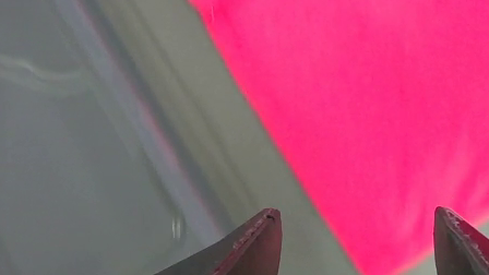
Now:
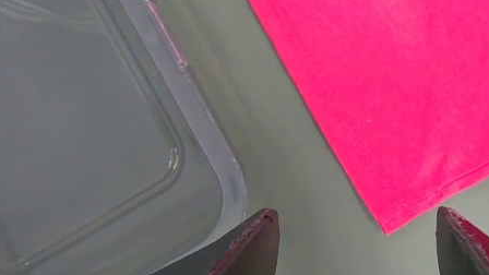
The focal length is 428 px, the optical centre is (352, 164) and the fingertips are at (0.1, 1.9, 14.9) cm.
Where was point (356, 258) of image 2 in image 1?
out of view
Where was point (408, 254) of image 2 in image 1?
out of view
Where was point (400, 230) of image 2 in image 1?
out of view
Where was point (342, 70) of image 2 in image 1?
[323, 137]
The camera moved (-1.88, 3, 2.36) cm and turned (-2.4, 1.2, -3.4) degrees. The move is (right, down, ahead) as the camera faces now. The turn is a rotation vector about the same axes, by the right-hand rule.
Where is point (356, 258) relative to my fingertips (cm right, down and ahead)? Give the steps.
Match in image 1: out of view, so can't triangulate
Depth by eye ≈ 29.5 cm
Right of the camera = (x − centre x) × depth / focal length = (356 − 352) × 29.5 / 428 = 0.3 cm
Down from the camera = (y − centre y) × depth / focal length = (258 − 164) × 29.5 / 428 = 6.5 cm
From the fingertips = (right, down, depth) − fingertips = (0.3, 6.5, 29.5) − (0.1, 1.9, 14.9) = (0.2, 4.6, 14.6) cm
If I closed now, would that point be between the fingertips? no
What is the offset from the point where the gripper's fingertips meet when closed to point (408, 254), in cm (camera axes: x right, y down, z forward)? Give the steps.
Match in image 1: out of view, so can't triangulate
Depth by eye ≈ 29.2 cm
Right of the camera = (x − centre x) × depth / focal length = (408 − 352) × 29.2 / 428 = 3.8 cm
Down from the camera = (y − centre y) × depth / focal length = (254 − 164) × 29.2 / 428 = 6.1 cm
From the fingertips = (right, down, depth) − fingertips = (3.8, 6.1, 29.2) − (0.1, 1.9, 14.9) = (3.7, 4.2, 14.3) cm
If I closed now, would that point be between the fingertips? no
